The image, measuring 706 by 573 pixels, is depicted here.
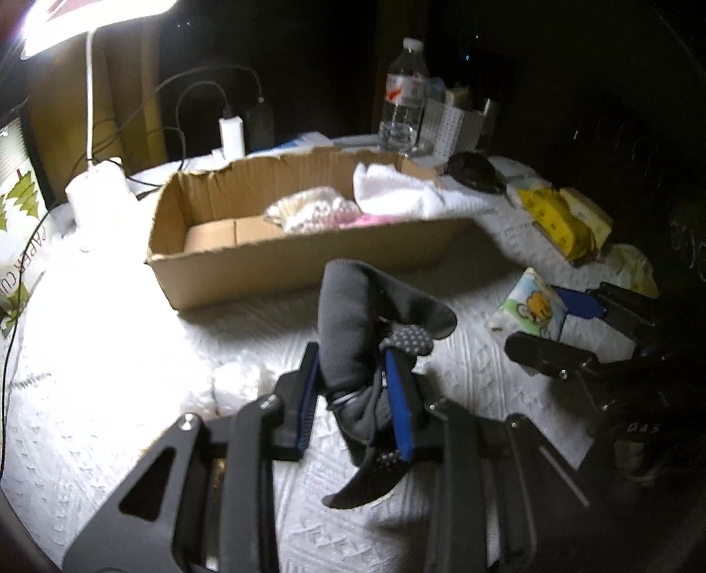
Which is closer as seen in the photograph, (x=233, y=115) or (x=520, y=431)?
(x=520, y=431)

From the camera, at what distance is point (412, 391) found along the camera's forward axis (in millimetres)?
85

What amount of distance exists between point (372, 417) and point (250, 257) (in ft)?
0.409

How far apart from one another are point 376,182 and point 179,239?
19.7 centimetres

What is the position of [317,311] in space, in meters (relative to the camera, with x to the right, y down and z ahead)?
(-0.026, 0.022, 0.214)

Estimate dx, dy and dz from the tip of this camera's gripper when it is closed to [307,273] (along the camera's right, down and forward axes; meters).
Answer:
(-0.034, -0.043, 0.077)

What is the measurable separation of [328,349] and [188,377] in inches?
4.94

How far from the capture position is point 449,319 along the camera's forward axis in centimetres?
14.9

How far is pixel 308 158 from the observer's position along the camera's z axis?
10.12 inches

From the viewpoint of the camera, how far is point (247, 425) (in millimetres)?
66

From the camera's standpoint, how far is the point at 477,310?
0.781ft

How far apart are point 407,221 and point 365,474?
0.163m

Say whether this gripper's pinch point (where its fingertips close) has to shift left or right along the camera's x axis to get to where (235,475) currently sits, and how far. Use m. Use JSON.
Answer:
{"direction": "left", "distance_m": 0.027}

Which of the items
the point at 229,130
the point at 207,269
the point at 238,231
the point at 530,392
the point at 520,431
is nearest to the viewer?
the point at 520,431

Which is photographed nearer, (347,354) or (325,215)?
(347,354)

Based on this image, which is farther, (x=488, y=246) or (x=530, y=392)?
(x=488, y=246)

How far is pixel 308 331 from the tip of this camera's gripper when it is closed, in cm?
7.8

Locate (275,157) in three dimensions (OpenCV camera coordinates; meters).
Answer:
(-0.076, -0.128, 0.243)

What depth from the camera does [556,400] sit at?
0.178 m

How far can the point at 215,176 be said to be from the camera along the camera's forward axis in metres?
0.230

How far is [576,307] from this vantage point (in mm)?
147

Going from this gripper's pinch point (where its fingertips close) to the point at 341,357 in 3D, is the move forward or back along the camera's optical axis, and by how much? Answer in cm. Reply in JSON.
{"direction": "back", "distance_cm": 2.6}

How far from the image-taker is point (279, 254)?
0.577 ft

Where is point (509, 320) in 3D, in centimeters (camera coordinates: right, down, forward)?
(8.6, 1.9, 12.7)

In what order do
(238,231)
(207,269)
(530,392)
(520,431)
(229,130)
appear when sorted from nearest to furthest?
(520,431)
(207,269)
(530,392)
(238,231)
(229,130)

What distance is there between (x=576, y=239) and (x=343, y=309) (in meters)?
0.393

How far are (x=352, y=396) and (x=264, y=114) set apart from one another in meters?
0.372
